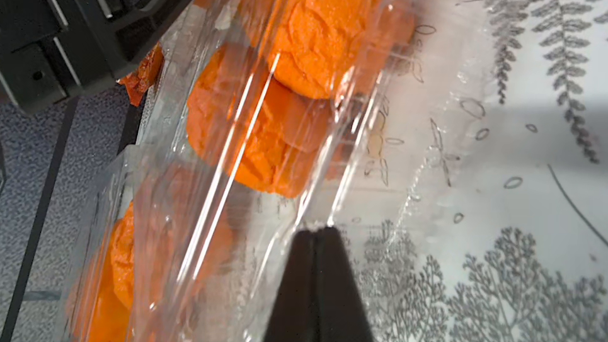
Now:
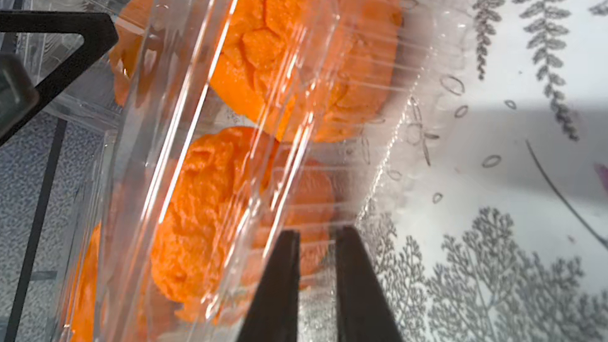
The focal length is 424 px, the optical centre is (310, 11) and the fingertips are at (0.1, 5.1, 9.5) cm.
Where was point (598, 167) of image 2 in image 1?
out of view
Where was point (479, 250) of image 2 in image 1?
[501, 270]
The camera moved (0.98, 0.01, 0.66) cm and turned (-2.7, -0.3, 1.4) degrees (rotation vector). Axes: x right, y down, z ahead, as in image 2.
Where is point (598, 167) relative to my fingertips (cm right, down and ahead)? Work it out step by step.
Match in image 1: out of view, so can't triangulate
Depth ≈ 9.1 cm
Right of the camera ≈ 6.2 cm
Down from the camera ≈ 3.1 cm
From the fingertips = (right, down, depth) − fingertips = (6.2, 3.1, 9.1) − (0.1, 5.1, 9.5) = (6.1, -2.0, -0.4) cm
Is that point where the fingertips would close? no
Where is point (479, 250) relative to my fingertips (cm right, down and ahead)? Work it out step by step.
Match in image 1: (501, 270)
Lens distortion: small
Corrected for the turn = (501, 270) rotated by (2.7, 0.3, -1.4) degrees = (504, 239)
Parallax in x = 504 − 479 = 25 px
Pixels from centre = 504 − 310 = 194 px
Depth = (focal length × move right − pixels from centre × move ahead) ÷ parallax = (424 × 0.98 − 194 × 0.66) ÷ 25 = (415.52 − 128.04) ÷ 25 = 287.48 ÷ 25 = 11.5 cm
Right of the camera ≈ 4.6 cm
Down from the camera ≈ 6.1 cm
From the fingertips = (right, down, depth) − fingertips = (4.6, 6.1, 11.5) − (0.1, 5.1, 9.5) = (4.5, 1.0, 2.0) cm
Is that point where the fingertips would close? maybe
